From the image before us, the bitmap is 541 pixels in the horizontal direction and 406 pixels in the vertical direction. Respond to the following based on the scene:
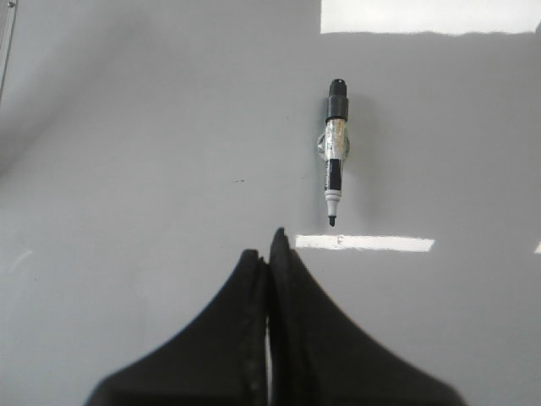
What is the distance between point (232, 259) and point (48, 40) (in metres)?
0.281

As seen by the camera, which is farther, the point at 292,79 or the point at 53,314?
the point at 292,79

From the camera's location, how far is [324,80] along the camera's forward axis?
1.329 ft

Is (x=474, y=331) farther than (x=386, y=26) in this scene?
No

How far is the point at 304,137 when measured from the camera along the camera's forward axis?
393mm

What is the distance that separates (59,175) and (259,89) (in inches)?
7.93

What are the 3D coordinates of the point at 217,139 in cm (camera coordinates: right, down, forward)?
(-5.1, -4.2, 39.1)

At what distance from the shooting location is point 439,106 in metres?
0.399

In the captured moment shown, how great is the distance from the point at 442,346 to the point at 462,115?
21.1 cm

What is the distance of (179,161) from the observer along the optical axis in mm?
386

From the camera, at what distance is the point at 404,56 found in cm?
41.1

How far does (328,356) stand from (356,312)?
12.16 inches

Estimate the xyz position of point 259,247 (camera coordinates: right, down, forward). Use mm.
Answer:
(-10, 57, 371)

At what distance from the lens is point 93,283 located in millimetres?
362

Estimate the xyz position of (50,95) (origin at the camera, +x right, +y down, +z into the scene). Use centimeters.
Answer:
(-21.1, -8.5, 39.9)

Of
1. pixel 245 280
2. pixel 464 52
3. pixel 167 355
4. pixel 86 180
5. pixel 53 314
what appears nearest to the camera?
pixel 167 355

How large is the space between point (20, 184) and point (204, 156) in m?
0.167

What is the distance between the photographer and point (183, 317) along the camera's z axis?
356mm

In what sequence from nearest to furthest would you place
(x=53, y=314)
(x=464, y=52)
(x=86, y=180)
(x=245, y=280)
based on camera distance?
(x=245, y=280) → (x=53, y=314) → (x=86, y=180) → (x=464, y=52)

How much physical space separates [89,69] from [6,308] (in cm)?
22.8

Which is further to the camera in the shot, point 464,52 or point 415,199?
point 464,52

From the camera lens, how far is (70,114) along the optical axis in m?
0.395

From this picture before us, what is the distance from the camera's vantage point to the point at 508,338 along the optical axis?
0.355m
